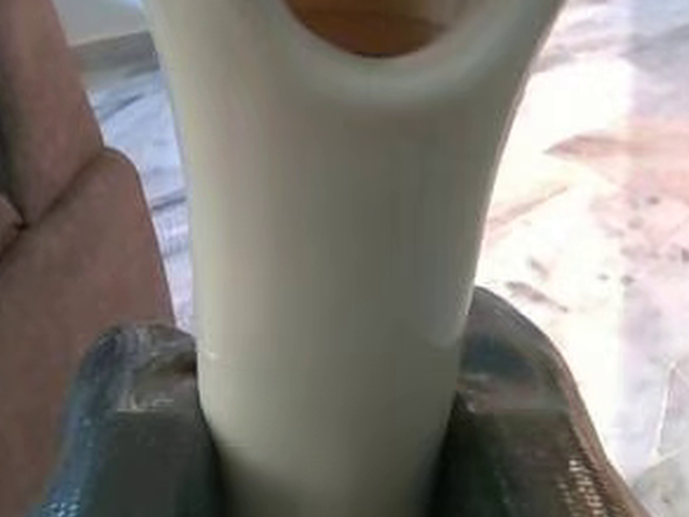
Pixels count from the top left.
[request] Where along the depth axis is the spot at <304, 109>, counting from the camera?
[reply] 0.060 m
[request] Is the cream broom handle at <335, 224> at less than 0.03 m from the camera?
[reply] nope
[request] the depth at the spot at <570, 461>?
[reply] 0.070 m
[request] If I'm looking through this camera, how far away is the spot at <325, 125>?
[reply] 0.060 m
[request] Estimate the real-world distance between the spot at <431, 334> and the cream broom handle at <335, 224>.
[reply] 0.012 m
